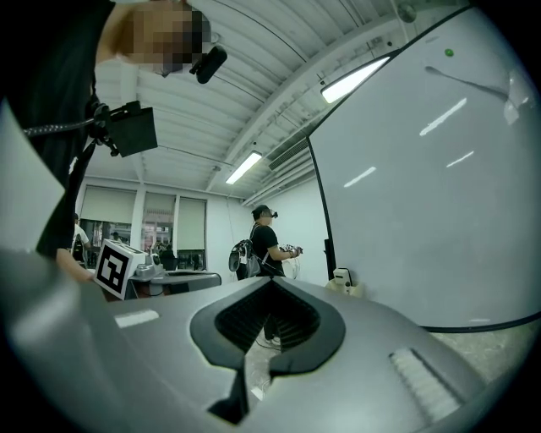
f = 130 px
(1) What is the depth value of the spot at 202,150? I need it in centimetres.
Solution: Approximately 205.7 centimetres.
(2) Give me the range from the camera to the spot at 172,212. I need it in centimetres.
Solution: Approximately 300.0 centimetres.
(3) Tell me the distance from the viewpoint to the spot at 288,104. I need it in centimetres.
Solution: Approximately 136.8 centimetres.
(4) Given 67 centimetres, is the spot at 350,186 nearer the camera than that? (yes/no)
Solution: Yes.
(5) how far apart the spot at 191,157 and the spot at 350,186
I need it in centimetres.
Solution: Approximately 270.8 centimetres.
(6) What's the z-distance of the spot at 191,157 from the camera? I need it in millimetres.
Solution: Approximately 2124 millimetres.
